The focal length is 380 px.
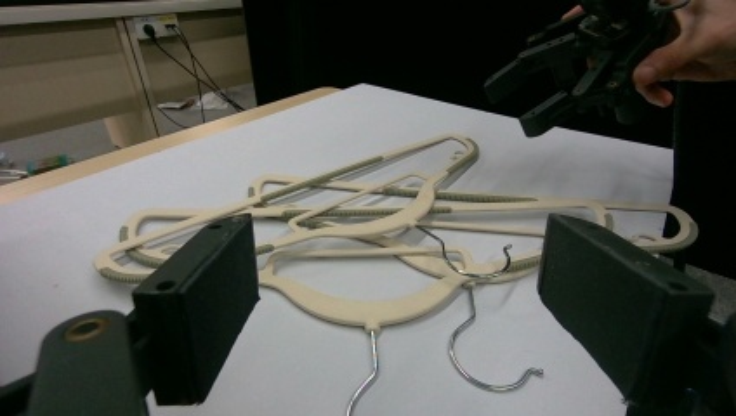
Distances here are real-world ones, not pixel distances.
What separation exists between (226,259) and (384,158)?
1.236 feet

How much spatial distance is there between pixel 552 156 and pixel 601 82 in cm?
17.0

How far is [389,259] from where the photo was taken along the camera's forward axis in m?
0.30

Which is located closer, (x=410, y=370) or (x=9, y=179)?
(x=410, y=370)

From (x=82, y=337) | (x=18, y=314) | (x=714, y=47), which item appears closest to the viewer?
(x=82, y=337)

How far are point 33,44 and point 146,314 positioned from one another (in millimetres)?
1689

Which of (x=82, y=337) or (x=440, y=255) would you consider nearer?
(x=82, y=337)

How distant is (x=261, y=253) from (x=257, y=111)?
0.40 metres

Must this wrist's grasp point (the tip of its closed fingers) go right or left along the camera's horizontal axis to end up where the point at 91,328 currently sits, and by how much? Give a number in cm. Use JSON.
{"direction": "left", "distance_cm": 5.6}

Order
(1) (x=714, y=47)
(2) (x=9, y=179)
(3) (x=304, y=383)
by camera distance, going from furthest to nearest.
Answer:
1. (2) (x=9, y=179)
2. (1) (x=714, y=47)
3. (3) (x=304, y=383)

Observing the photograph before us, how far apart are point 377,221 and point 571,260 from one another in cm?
25.0

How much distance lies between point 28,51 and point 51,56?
5.6 centimetres

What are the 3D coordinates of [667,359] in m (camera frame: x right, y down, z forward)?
(0.053, 0.027, 0.066)

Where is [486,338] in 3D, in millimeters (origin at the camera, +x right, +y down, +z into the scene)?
(75, 83, 239)

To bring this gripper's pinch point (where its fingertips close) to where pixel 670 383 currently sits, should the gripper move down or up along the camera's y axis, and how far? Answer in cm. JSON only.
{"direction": "down", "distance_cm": 2.4}

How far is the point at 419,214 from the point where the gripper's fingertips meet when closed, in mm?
234

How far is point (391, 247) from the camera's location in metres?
0.31

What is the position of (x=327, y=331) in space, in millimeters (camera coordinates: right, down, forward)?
(-26, 80, 242)

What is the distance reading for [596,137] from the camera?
1.653 ft

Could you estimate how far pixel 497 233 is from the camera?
333 millimetres

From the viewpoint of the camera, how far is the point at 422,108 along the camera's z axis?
0.60 meters

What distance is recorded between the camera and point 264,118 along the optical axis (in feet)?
1.81

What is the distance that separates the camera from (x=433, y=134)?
517 millimetres

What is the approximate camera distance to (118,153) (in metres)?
0.50

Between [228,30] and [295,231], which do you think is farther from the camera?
[228,30]

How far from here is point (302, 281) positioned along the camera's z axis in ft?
0.91

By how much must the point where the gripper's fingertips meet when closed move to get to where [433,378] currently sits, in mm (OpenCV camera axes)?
(28, 91, 102)
